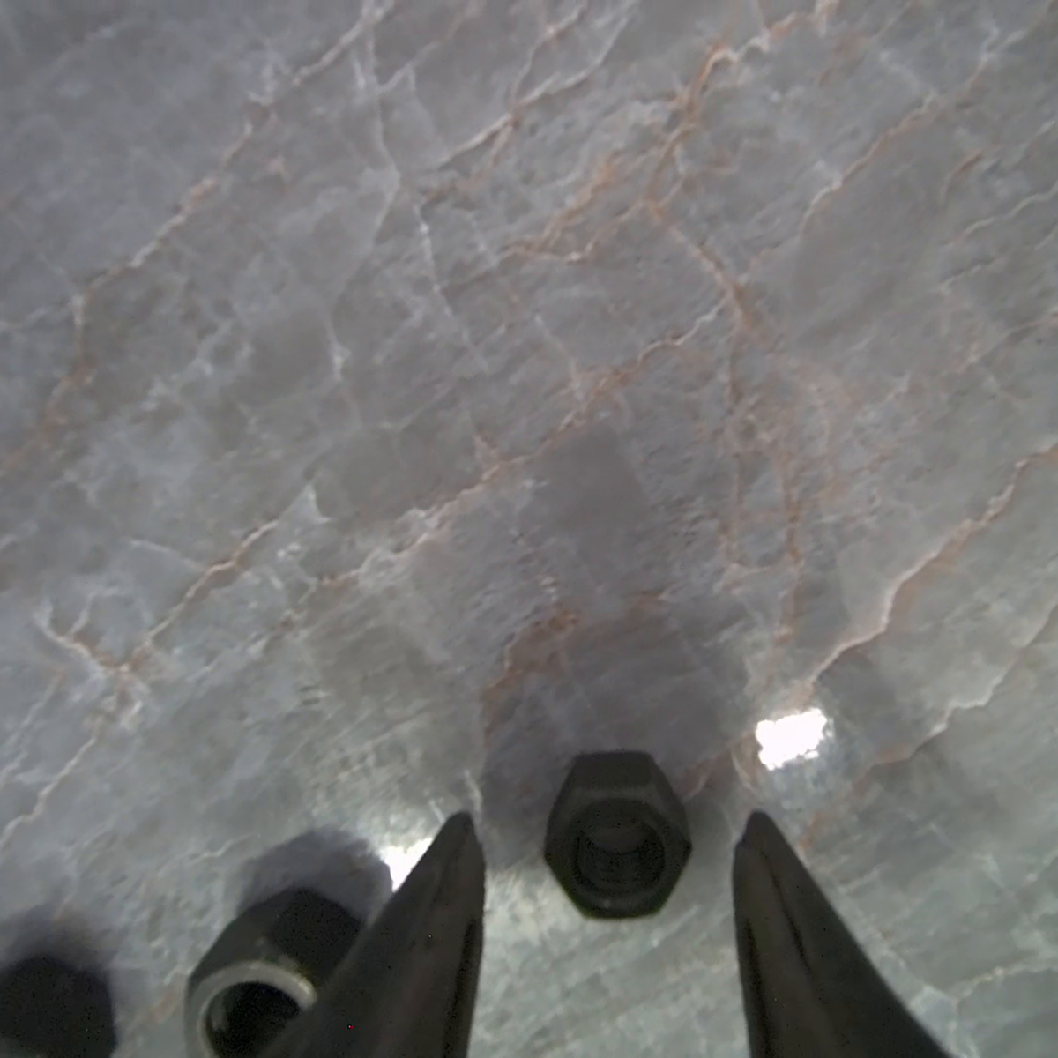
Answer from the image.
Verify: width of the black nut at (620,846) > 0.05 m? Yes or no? No
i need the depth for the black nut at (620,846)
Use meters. The depth of the black nut at (620,846) is 0.093 m.
